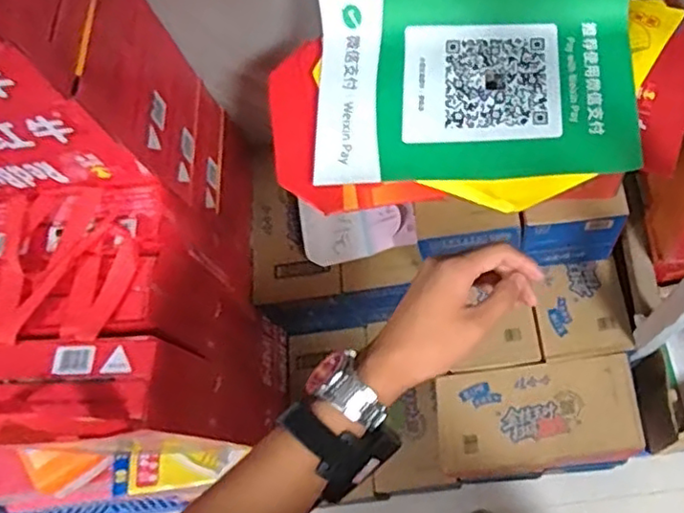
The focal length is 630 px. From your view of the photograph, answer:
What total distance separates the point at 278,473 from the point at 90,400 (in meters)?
0.520

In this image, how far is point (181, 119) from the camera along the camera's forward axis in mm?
1080

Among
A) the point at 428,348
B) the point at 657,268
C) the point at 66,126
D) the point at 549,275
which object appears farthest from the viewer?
the point at 549,275

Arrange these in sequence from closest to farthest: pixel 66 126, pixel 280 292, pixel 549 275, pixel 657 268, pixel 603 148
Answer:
pixel 603 148, pixel 66 126, pixel 657 268, pixel 549 275, pixel 280 292

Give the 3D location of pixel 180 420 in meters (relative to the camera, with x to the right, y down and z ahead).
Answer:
(-0.210, 0.226, 0.948)

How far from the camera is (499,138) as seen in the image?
31.49 inches

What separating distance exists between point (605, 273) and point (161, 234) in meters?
0.765

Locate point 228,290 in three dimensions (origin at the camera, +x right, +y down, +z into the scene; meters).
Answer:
(-0.174, 0.055, 1.113)

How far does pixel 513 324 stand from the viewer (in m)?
1.141

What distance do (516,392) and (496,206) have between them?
464 mm

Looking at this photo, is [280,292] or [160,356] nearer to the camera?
[160,356]

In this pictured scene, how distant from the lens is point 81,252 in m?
0.947

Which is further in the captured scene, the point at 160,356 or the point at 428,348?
the point at 160,356

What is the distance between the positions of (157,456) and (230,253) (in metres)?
0.400

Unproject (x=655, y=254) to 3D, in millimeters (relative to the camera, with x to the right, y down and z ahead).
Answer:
(557, -5, 1036)

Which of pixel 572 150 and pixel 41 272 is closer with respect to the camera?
pixel 572 150

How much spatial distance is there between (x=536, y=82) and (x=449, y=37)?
0.452 feet

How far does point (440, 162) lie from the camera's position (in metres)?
0.811

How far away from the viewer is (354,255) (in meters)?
1.272

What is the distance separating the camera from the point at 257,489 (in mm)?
447

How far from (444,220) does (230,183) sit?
432mm

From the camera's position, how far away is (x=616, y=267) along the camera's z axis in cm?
112.8

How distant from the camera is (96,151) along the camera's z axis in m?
0.921
